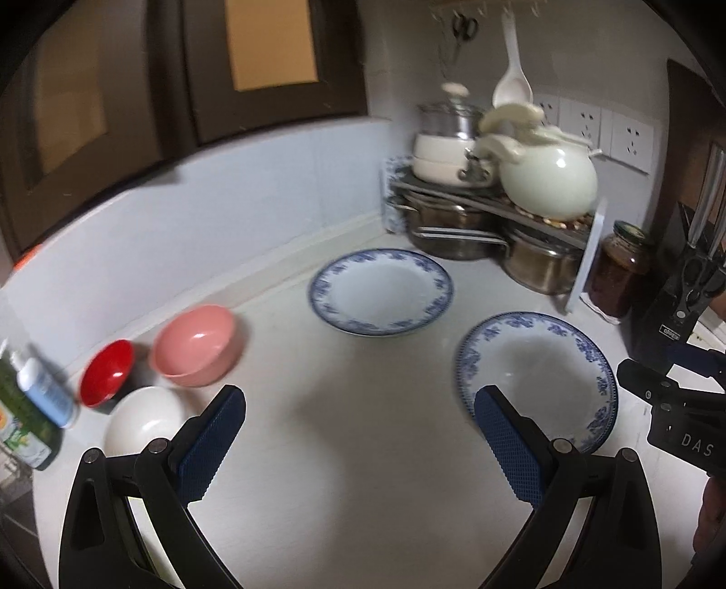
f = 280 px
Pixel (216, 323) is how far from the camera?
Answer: Relative to the camera, pixel (216, 323) sits at a depth of 34.3 cm.
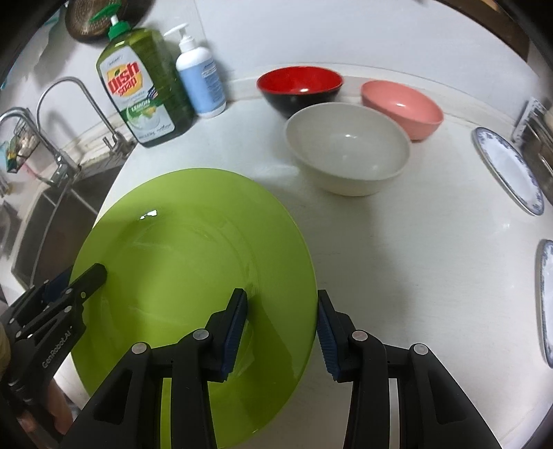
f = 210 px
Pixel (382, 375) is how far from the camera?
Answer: Relative to the camera, pixel (382, 375) sits at a depth of 5.3 cm.
